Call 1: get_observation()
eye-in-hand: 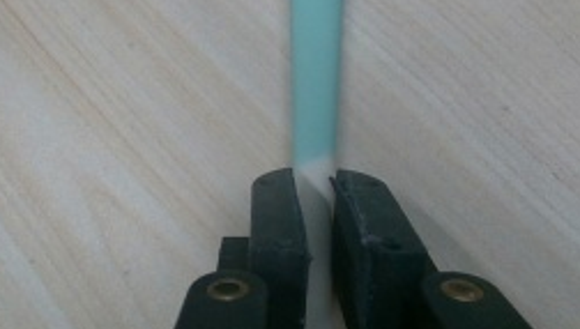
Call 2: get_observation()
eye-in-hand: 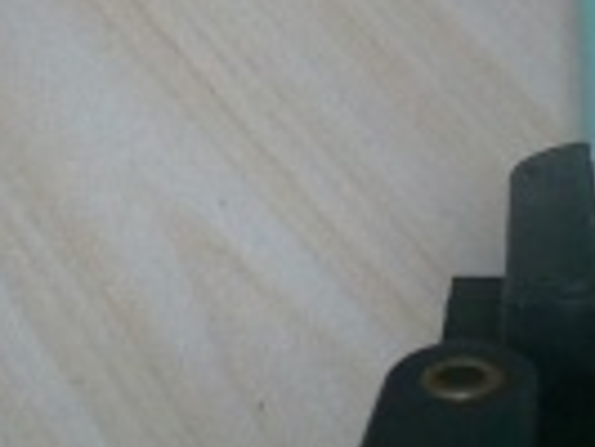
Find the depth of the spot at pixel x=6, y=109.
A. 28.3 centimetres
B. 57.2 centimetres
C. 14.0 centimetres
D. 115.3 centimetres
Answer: C
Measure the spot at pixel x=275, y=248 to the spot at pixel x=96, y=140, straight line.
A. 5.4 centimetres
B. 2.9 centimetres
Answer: B
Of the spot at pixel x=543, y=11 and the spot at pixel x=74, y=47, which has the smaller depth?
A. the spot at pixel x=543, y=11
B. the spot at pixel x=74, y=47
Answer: A
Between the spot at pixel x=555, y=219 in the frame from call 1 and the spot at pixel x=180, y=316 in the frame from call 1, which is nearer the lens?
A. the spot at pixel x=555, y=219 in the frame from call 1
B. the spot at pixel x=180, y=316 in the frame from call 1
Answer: B
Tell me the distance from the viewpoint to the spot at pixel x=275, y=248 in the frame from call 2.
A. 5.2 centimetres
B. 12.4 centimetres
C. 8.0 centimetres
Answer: B
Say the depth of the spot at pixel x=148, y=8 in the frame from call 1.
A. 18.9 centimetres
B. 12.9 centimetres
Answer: B
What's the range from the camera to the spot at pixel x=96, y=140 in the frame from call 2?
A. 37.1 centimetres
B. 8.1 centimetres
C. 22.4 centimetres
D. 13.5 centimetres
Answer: D
